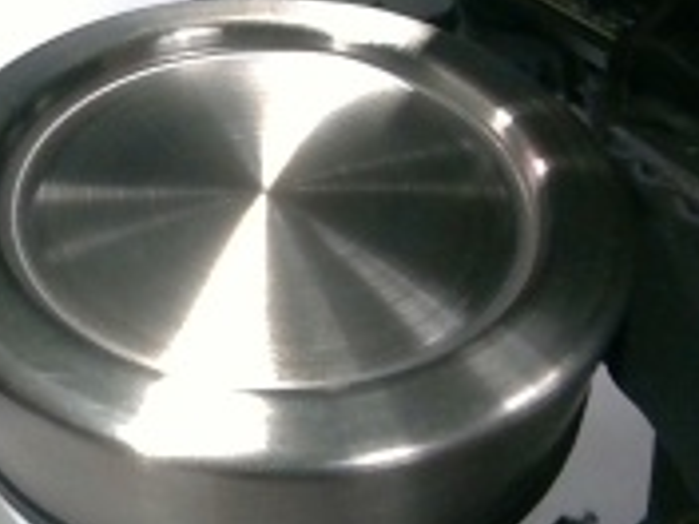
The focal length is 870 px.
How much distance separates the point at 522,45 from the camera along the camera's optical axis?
123 mm

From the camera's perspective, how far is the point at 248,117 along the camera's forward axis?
93mm

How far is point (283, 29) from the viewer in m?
0.102

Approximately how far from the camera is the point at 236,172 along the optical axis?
0.288 feet

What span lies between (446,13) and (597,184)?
0.045m

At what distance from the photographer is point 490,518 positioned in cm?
8.2

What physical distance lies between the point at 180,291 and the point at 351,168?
0.023 m

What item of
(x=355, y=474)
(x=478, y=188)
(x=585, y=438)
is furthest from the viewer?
(x=585, y=438)

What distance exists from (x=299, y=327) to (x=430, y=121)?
0.031 metres

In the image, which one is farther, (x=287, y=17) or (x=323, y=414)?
(x=287, y=17)

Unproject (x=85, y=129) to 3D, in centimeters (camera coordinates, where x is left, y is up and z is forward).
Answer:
(2.9, 1.4, 9.0)

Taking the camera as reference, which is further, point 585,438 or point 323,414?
point 585,438

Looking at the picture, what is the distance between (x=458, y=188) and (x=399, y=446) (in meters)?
0.030

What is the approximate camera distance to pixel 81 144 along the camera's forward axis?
8.8 centimetres

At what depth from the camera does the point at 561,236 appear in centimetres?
8.6

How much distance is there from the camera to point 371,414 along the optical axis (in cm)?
7.2

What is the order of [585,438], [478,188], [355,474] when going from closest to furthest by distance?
[355,474]
[478,188]
[585,438]

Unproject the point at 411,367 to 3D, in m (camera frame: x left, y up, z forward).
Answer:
(-0.005, -0.009, 0.075)

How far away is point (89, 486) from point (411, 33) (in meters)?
0.064

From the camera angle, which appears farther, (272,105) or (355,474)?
(272,105)

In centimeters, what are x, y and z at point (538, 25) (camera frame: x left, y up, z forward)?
(-2.4, 3.1, 11.8)

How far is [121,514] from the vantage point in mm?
71
